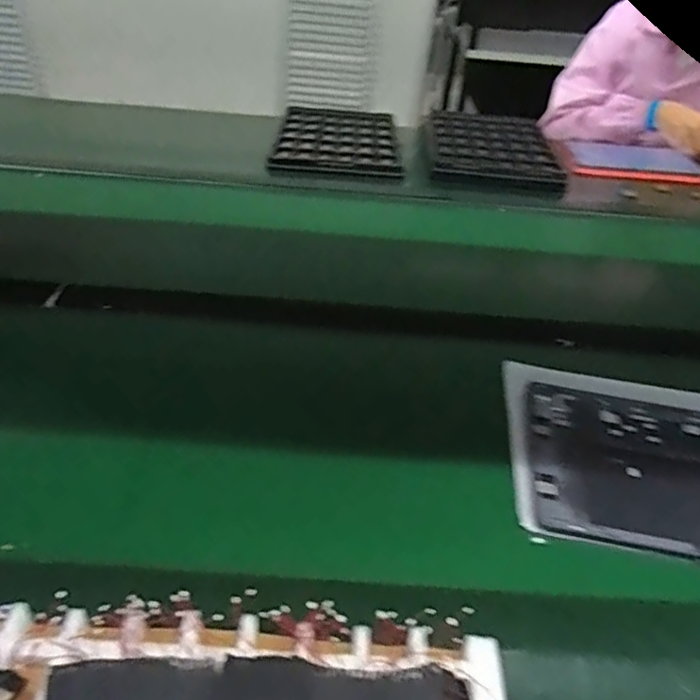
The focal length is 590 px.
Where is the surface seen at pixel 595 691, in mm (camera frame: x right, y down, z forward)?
(153, 213, 367)

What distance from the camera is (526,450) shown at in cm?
51.6

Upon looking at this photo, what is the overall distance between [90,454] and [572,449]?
41.6 cm

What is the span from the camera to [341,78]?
94.25 inches

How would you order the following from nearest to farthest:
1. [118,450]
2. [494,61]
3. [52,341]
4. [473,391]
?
[118,450] → [52,341] → [473,391] → [494,61]

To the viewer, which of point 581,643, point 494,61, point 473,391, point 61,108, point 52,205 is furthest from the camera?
point 494,61

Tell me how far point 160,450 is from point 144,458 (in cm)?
1.4

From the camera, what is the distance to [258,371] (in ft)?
2.346

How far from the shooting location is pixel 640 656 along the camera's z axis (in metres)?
0.387

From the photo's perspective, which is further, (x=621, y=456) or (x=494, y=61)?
(x=494, y=61)

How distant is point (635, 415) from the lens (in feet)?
1.851

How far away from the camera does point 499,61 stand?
90.88 inches

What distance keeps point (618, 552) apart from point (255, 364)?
1.428 ft

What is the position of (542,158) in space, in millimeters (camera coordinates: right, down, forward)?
(344, -343, 1050)

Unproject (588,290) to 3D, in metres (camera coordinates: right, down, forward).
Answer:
(0.499, -0.125, 1.233)

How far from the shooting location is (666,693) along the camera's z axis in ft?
1.212

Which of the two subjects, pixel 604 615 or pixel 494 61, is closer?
pixel 604 615

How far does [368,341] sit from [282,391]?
12.5 centimetres

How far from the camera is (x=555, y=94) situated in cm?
125.2

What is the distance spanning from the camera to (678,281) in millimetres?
1125

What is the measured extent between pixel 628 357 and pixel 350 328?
0.317 metres

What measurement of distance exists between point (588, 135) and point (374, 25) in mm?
1442
